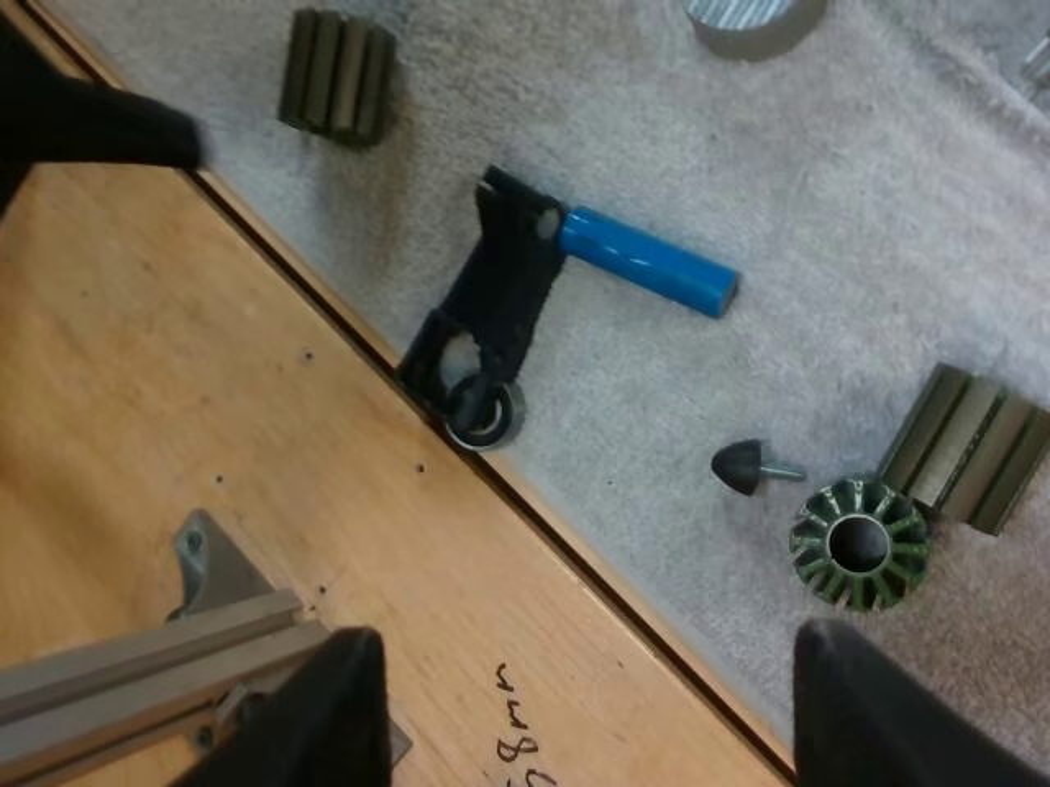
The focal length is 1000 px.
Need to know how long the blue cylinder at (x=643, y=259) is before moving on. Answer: 6.6 centimetres
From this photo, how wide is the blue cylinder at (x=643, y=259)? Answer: 1.7 centimetres
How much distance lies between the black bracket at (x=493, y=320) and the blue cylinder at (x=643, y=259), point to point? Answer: 6.2 centimetres
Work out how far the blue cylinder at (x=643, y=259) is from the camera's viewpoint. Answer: 35.1 centimetres
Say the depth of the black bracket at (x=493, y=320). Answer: 37.5 centimetres
